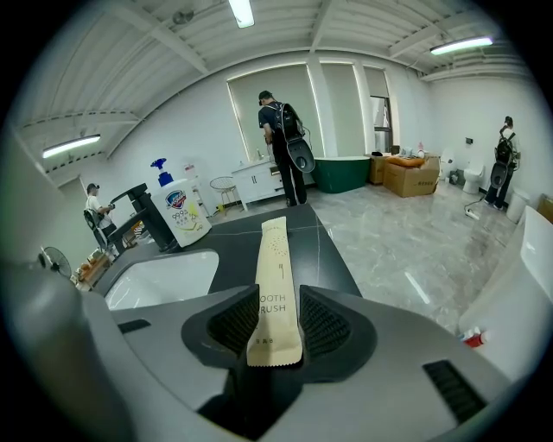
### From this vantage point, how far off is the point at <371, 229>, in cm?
Depth: 125 centimetres.

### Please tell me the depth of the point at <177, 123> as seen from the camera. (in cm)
192 centimetres or so.

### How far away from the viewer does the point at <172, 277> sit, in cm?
Its depth is about 21 centimetres.

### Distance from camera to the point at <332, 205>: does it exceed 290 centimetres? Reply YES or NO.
NO

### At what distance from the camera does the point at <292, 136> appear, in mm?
Roughly 1490 millimetres from the viewpoint.

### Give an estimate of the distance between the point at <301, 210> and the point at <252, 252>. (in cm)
Close to 16 centimetres.

